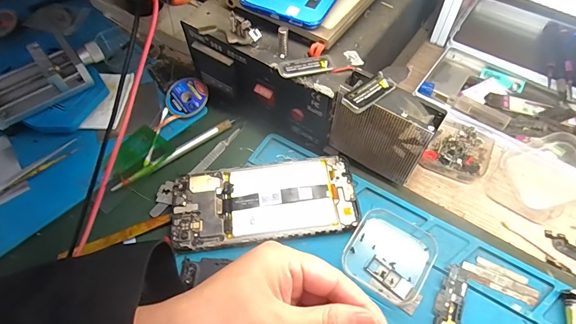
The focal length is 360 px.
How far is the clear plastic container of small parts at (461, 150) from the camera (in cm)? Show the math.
Edge pixels: (428, 146), (487, 168)
Real size across the line of sight ≈ 6.1 cm
Size in pixels = sqrt((487 - 428)^2 + (168 - 146)^2) = 63 px
Depth = focal length * real size / size in pixels = 360 * 6.1 / 63 = 34.9 cm
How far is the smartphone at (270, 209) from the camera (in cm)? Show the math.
Edge pixels: (156, 201), (350, 175)
Real size across the line of sight ≈ 17.2 cm
Size in pixels = sqrt((350 - 156)^2 + (201 - 175)^2) = 196 px
Depth = focal length * real size / size in pixels = 360 * 17.2 / 196 = 31.6 cm
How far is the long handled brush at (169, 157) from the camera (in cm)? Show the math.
Edge pixels: (110, 190), (235, 120)
Real size across the line of sight ≈ 13.9 cm
Size in pixels = sqrt((235 - 110)^2 + (190 - 120)^2) = 143 px
Depth = focal length * real size / size in pixels = 360 * 13.9 / 143 = 35.0 cm
